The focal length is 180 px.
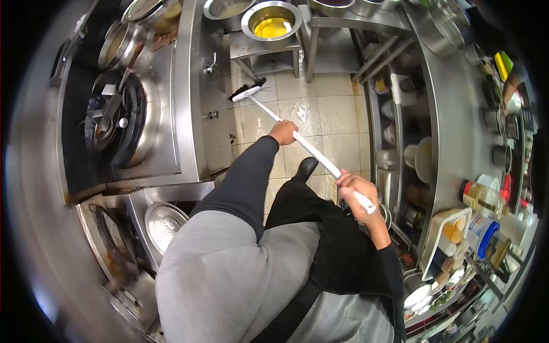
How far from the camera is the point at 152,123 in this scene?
622mm

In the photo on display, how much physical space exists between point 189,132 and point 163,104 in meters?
0.249

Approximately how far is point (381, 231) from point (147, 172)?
0.962m

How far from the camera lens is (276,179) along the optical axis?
1.380 metres

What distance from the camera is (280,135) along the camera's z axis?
0.560 meters

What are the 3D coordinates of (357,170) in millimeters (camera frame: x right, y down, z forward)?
(649, -24, 1298)

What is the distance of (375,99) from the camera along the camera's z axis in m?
1.034

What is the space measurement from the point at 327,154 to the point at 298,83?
0.600 meters

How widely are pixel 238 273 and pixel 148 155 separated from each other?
0.812 metres

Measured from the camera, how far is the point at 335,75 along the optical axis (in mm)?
1184

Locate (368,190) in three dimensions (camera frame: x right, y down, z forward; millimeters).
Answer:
(195, 34, 333)

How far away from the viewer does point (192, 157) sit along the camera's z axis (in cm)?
59.1

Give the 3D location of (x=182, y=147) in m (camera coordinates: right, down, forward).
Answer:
(-0.348, -0.100, 0.592)

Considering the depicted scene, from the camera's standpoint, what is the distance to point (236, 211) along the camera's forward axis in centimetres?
20.7

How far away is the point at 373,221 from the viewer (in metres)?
0.331

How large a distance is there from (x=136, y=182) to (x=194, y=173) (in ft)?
1.300

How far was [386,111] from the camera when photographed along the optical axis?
0.976m
